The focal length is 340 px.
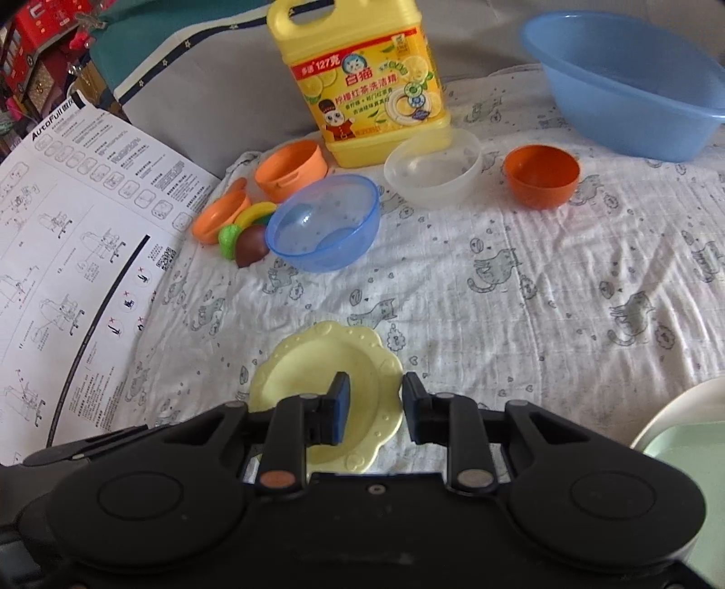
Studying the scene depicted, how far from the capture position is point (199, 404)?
0.26 m

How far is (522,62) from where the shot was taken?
0.34 meters

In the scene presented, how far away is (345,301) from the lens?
27.0 centimetres

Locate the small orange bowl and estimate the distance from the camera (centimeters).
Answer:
(542, 173), 25.9 centimeters

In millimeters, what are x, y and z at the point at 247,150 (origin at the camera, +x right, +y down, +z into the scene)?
(-241, -282, 560)

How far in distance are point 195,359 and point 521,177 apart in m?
0.35

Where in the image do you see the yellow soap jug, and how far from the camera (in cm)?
(362, 90), 29.6 cm

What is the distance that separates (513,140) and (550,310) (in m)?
0.21

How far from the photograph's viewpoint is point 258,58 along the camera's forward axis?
1.334 feet

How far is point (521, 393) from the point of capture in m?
0.18

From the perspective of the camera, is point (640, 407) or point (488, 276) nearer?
point (640, 407)

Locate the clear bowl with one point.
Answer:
(432, 167)

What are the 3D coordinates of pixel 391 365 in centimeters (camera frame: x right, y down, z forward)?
(0.8, 2.9, 14.8)

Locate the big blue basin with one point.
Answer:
[635, 90]

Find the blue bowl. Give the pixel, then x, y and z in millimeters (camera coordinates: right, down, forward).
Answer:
(324, 222), at (-48, -75, 315)

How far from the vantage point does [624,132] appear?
0.23m

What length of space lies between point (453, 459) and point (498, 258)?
0.21 m

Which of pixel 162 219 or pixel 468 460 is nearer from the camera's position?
pixel 468 460

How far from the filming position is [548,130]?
30.7 centimetres

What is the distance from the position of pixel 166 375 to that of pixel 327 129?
325 mm

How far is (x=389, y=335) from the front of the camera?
23.9 cm

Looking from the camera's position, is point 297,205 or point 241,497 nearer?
point 241,497

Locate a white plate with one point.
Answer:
[679,407]
